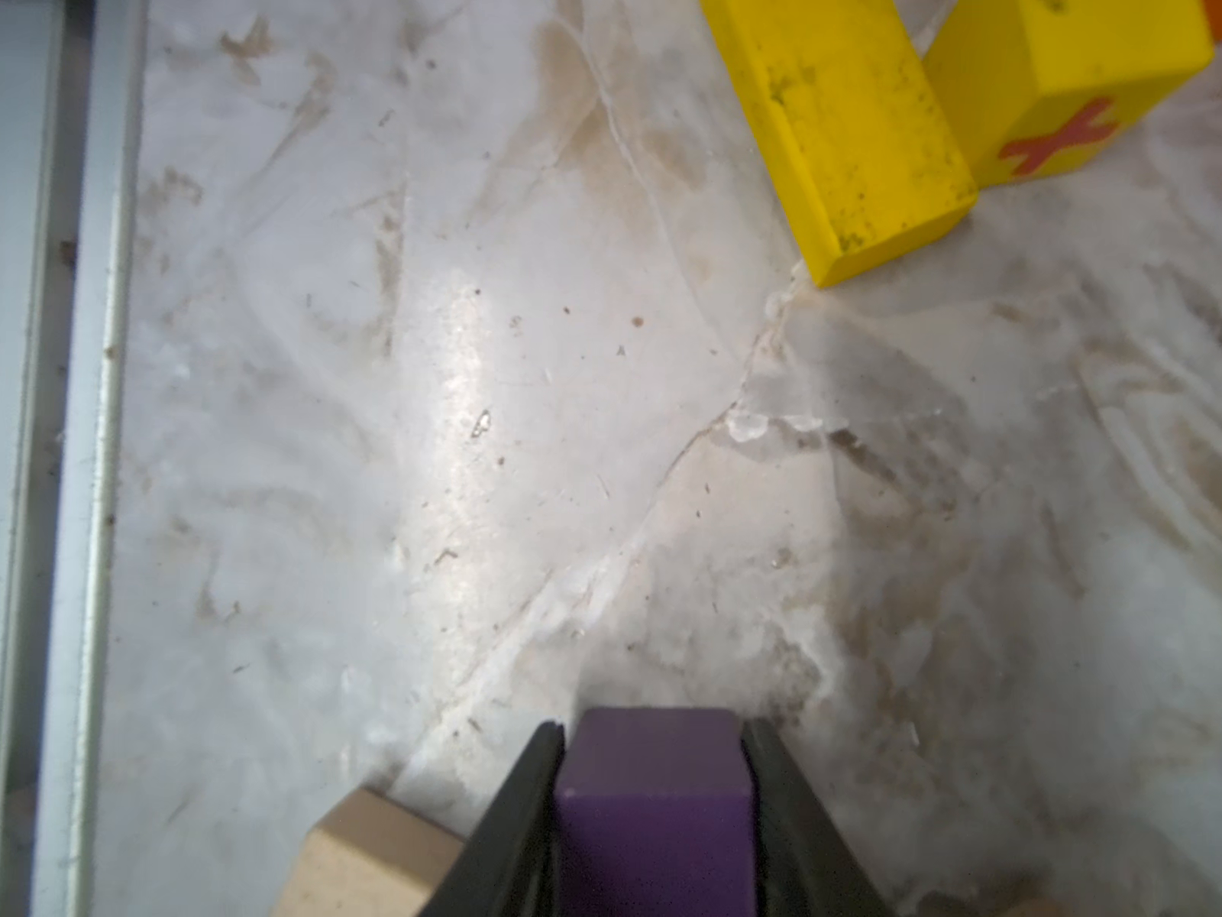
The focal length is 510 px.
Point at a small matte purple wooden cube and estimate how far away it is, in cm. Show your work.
Location: (652, 788)
Endpoints: (557, 812), (754, 812)
Size in pixels = 754 - 557 = 197 px
Actual size: about 2.9 cm
Depth = focal length * actual size / size in pixels = 510 * 2.9 / 197 = 7.5 cm
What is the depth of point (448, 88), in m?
0.116
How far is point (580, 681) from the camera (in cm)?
10.5
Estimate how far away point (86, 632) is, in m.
0.109
